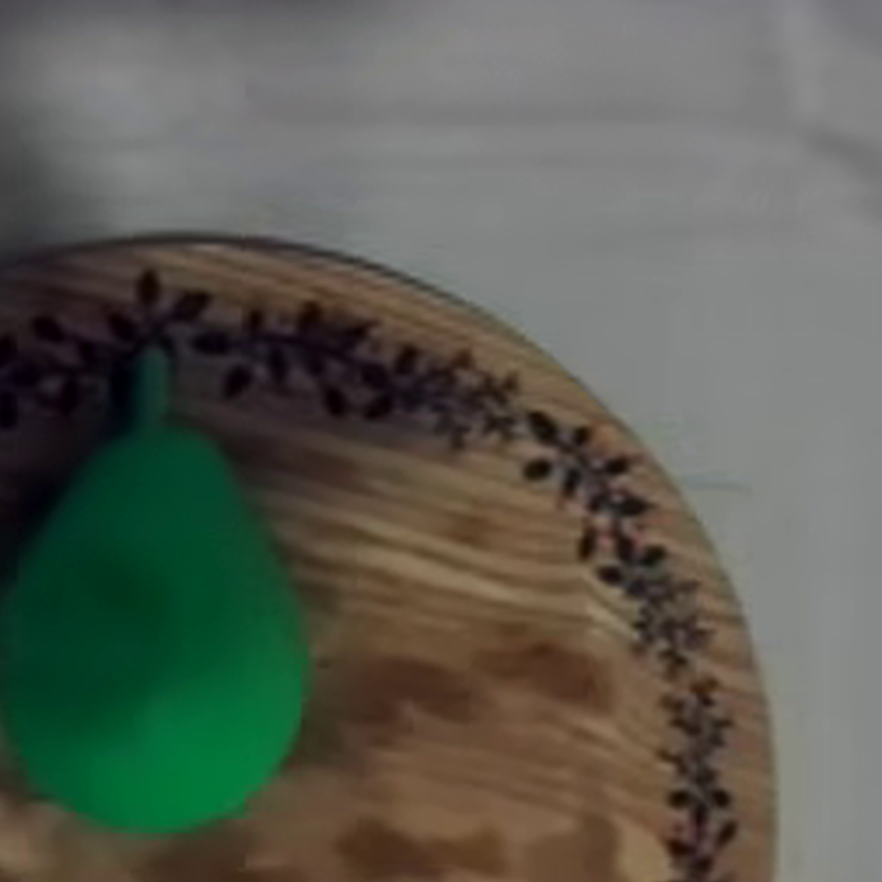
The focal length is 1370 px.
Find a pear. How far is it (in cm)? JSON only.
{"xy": [145, 638], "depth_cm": 23.6}
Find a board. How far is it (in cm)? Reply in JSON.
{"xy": [509, 761], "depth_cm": 32.5}
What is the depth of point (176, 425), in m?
0.27
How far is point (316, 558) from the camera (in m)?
0.30
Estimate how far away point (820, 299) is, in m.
0.33
